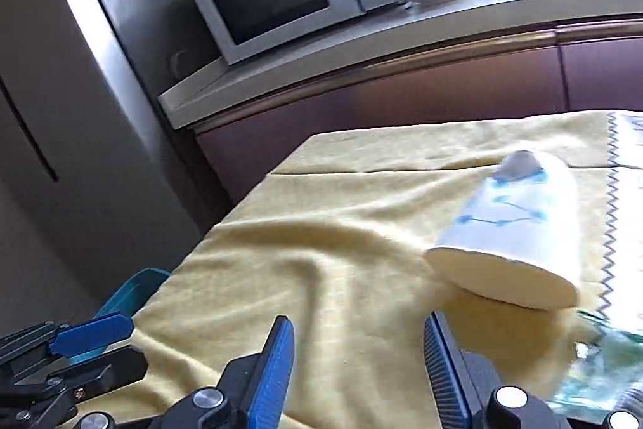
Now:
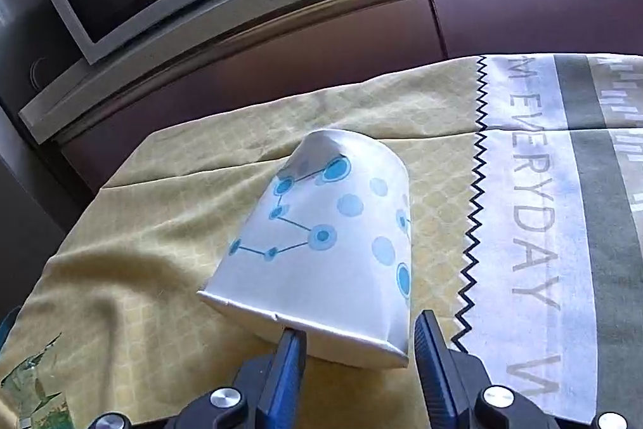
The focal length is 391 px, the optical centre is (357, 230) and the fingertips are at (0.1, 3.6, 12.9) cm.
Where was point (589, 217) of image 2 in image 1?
out of view
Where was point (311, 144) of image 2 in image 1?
[518, 158]
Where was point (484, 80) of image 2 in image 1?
[615, 130]
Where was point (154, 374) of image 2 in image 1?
[362, 316]
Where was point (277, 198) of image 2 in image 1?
[495, 190]
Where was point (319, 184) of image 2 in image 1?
[530, 184]
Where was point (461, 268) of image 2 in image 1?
[603, 254]
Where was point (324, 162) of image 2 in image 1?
[530, 170]
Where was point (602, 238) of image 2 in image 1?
out of view
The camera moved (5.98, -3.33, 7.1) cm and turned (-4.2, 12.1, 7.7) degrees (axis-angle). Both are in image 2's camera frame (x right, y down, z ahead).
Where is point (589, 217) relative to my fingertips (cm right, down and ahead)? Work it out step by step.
Match in image 1: out of view, so can't triangulate
Estimated depth ≈ 14.5 cm
Right of the camera ≈ 9.9 cm
Down from the camera ≈ -0.6 cm
From the fingertips = (right, down, depth) - fingertips = (9.9, -0.6, 14.5) - (0.1, 3.6, 12.9) = (9.8, -4.2, 1.6) cm
Between the fingers? no
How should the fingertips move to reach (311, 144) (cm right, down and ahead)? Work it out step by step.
Match in image 1: (518, 158)
Lens distortion: too large to triangulate
Estimated depth ≈ 15.2 cm
Right of the camera = (x - centre x) × depth / focal length = (311 - 357) × 15.2 / 391 = -1.8 cm
Down from the camera = (y - centre y) × depth / focal length = (144 - 230) × 15.2 / 391 = -3.3 cm
From the fingertips = (right, down, depth) - fingertips = (-1.8, -3.3, 15.2) - (0.1, 3.6, 12.9) = (-1.9, -6.9, 2.3) cm
Between the fingers? no
